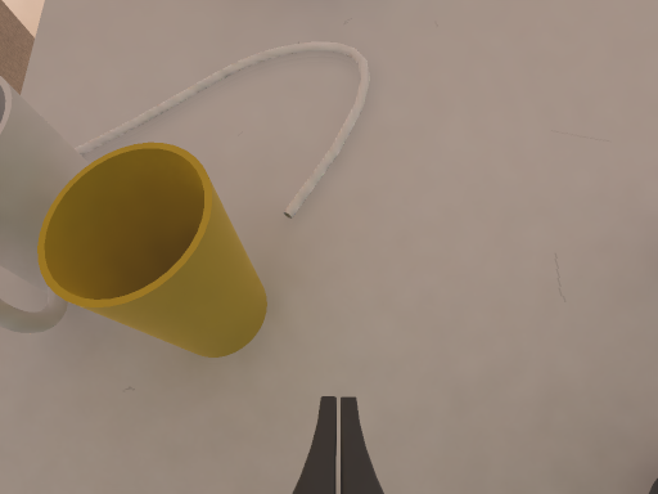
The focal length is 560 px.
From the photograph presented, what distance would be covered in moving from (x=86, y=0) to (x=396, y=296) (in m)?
0.37

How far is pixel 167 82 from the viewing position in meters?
0.39

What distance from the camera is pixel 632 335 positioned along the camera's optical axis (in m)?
0.24

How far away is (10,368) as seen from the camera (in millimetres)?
306

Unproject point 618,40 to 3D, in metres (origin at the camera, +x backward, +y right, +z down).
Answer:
(-0.315, 0.162, -0.116)

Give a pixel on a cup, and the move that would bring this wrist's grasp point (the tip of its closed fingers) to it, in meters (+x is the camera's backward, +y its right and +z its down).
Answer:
[142, 239], offset (-0.106, -0.090, -0.048)

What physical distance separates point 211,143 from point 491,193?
173mm

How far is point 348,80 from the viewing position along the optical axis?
0.35 m

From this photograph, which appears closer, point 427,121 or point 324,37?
point 427,121

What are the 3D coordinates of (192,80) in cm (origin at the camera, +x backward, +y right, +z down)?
(-38.2, -9.3, -11.3)

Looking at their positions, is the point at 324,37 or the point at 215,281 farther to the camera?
the point at 324,37

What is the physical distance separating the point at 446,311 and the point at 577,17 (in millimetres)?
199

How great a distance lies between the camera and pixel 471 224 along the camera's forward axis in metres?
0.28

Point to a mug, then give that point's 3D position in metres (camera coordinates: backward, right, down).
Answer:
(28, 200), at (-0.248, -0.132, -0.021)

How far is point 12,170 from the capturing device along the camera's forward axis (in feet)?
0.77

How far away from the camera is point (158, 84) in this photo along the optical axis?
1.275 feet

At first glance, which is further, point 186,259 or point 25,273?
point 25,273

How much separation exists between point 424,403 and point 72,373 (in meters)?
0.18

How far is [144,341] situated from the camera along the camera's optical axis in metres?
0.29
